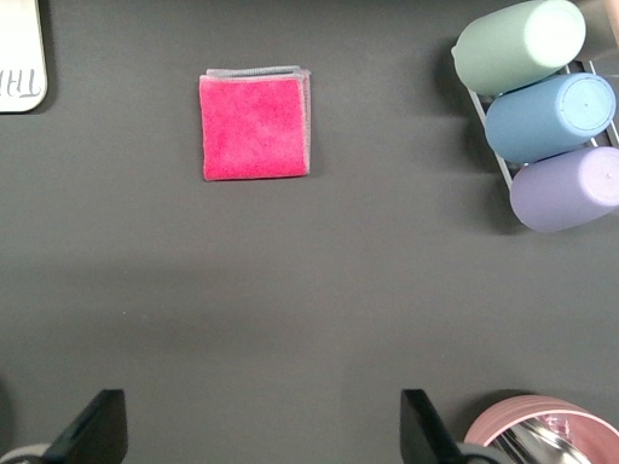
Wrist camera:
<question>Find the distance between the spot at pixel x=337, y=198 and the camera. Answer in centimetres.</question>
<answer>Close to 55.4 cm.</answer>
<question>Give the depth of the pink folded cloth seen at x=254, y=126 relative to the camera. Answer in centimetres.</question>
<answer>The depth is 51.6 cm.</answer>
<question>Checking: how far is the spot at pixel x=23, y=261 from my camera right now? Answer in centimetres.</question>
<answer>Roughly 55.6 cm from the viewpoint.</answer>
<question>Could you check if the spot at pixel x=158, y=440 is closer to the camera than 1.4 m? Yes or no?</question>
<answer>yes</answer>
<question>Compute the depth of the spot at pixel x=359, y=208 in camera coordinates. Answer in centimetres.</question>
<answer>55.7 cm, roughly.</answer>
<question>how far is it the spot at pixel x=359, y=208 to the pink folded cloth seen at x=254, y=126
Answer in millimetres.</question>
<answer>Approximately 155 mm.</answer>
